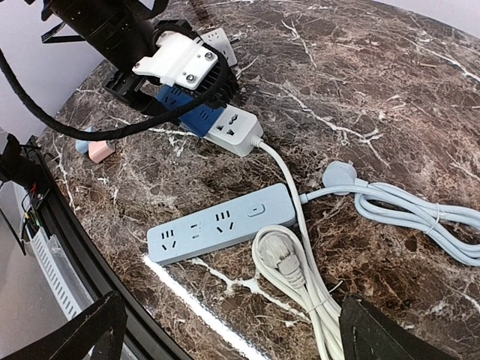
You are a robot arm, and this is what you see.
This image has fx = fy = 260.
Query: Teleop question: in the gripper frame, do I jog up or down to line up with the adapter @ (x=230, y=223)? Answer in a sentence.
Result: In the gripper's own frame, pointing straight at the adapter @ (x=230, y=223) requires the gripper to move down.
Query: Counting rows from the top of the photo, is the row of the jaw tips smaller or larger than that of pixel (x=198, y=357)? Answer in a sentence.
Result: The row number is smaller for the jaw tips.
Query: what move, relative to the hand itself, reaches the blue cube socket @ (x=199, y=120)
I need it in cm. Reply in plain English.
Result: About 4.3 cm to the left, 2.2 cm up and 24.6 cm forward.
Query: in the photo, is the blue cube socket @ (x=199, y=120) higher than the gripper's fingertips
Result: Yes.
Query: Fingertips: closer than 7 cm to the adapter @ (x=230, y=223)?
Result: No
